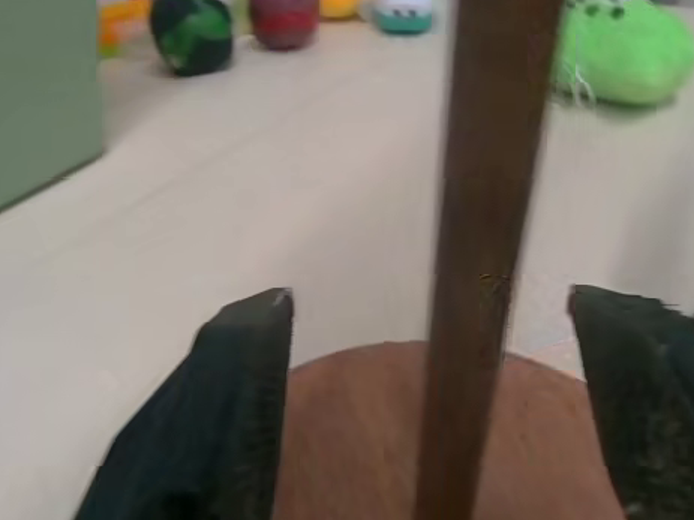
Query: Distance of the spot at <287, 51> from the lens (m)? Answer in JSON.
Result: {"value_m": 0.444}
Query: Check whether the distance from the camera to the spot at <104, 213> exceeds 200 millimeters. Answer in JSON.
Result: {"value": true}
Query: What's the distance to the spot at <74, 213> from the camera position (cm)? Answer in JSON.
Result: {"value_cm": 28.5}
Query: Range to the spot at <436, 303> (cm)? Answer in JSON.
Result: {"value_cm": 8.6}
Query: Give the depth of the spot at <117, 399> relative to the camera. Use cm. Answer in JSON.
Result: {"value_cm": 19.5}
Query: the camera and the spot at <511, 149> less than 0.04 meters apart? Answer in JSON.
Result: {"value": false}
